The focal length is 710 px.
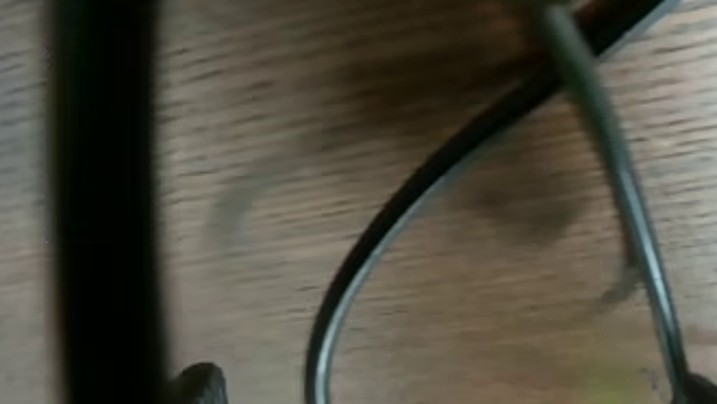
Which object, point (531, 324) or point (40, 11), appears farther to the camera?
point (531, 324)

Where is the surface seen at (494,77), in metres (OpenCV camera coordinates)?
(0.016, -0.015, 0.082)

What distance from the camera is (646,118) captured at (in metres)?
0.085

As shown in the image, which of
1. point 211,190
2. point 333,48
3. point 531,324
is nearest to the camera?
point 333,48

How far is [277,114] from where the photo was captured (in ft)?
0.299

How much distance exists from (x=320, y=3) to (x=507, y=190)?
0.038 meters

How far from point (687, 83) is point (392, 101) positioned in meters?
0.036

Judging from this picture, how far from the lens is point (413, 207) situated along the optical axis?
0.101 m

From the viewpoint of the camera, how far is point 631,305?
11.8 cm

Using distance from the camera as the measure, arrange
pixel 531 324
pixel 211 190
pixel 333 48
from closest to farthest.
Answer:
pixel 333 48, pixel 211 190, pixel 531 324

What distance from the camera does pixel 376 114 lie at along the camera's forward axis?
0.089 metres

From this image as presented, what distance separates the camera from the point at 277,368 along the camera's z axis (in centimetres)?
14.5

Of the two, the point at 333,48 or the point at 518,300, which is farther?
the point at 518,300

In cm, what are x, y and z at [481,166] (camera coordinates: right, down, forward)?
(1.7, -0.5, 9.5)

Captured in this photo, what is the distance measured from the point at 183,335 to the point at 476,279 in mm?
57

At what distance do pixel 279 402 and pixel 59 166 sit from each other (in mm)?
77

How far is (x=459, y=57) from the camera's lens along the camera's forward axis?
0.265 feet

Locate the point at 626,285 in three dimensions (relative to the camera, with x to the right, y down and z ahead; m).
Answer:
(0.044, 0.014, 0.113)

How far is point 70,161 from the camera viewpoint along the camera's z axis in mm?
101

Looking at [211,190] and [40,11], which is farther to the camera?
[211,190]

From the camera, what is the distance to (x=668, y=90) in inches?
3.19

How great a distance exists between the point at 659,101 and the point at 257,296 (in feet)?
0.243
